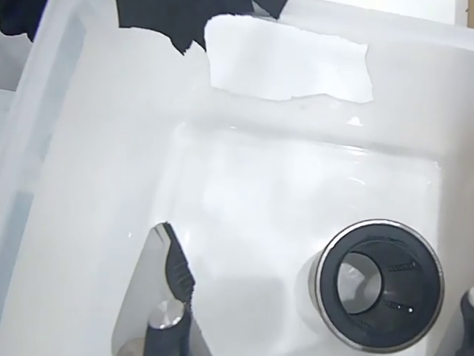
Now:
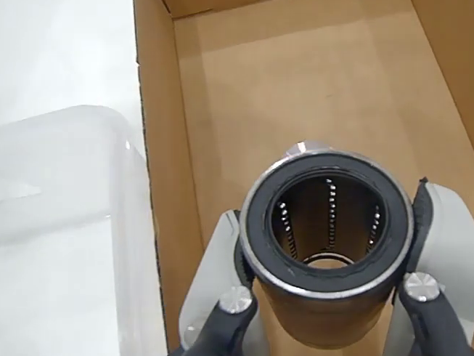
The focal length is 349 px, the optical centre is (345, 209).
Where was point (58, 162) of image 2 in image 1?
[433, 85]
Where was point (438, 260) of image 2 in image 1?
moved
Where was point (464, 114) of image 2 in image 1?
out of view
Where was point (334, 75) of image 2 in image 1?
out of view
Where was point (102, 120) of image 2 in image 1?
out of view
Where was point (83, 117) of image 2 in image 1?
out of view
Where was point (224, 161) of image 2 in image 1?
out of view
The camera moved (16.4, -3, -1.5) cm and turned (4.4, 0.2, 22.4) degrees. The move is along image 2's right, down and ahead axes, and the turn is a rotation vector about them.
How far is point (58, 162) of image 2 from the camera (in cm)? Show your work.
Same point in image 1: (433, 85)
Lens distortion: too large to triangulate
Depth ≈ 17.3 cm
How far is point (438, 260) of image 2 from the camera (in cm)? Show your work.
Same point in image 1: it moved, so can't triangulate
Depth ≈ 10.0 cm
